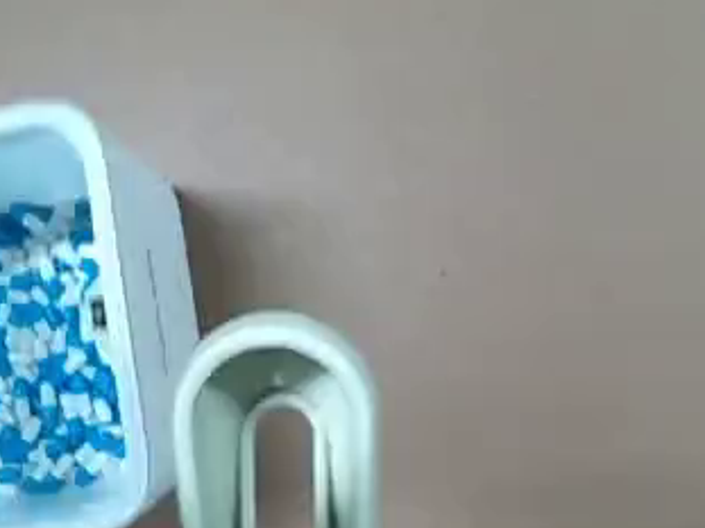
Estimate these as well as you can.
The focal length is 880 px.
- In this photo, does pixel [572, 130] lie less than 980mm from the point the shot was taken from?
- Yes
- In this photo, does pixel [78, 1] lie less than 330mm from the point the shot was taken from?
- No
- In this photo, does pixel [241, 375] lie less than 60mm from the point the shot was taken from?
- No
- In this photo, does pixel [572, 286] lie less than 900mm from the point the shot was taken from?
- Yes
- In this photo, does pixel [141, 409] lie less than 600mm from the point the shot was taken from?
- Yes
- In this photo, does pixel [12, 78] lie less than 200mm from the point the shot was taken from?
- No
